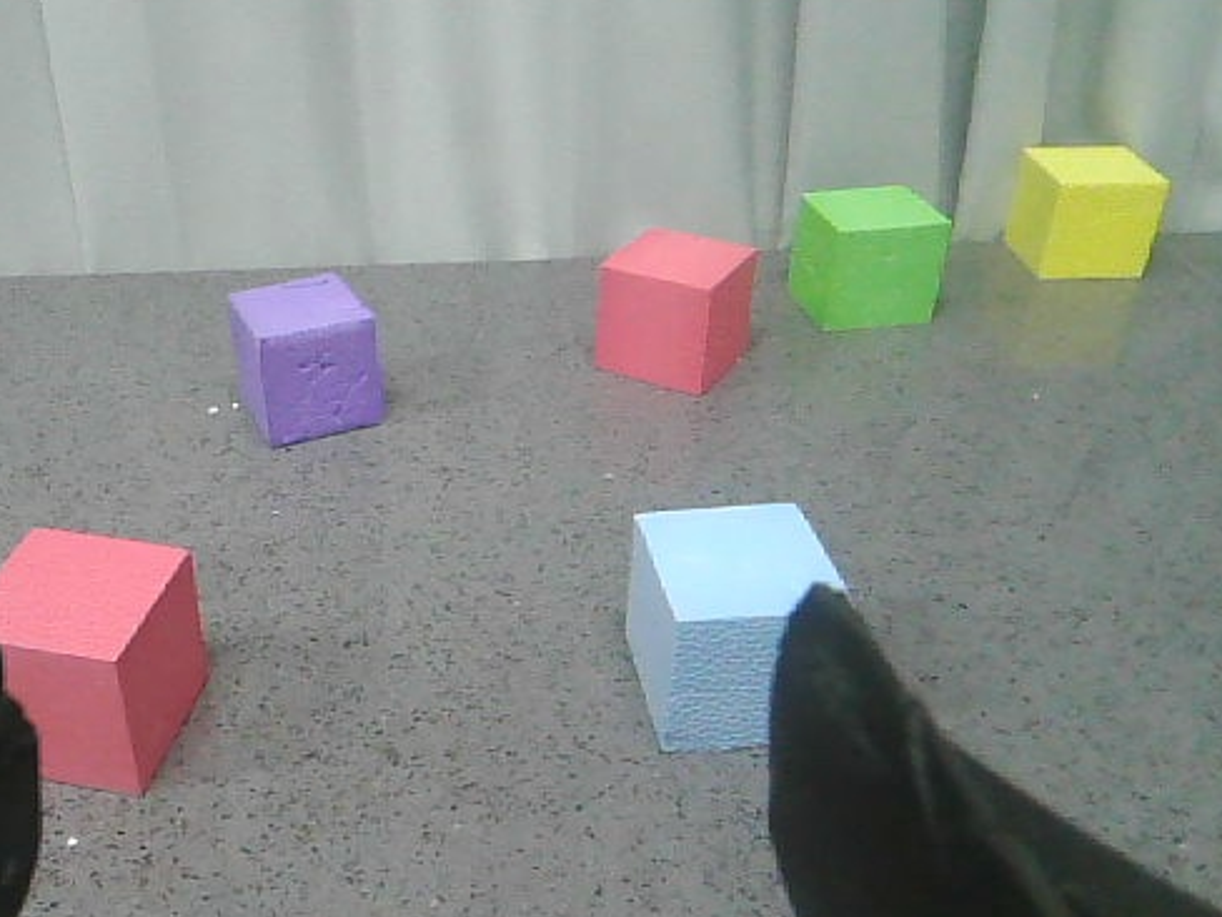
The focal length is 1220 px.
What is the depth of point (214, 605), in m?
0.498
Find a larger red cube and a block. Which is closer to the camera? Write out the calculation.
Larger red cube: pixel (672, 291), depth ≈ 60.7 cm
Block: pixel (93, 622), depth ≈ 39.6 cm
Depths: 39.6 < 60.7
Closer to the camera: block
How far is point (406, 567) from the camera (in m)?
0.515
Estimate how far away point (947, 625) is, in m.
0.474
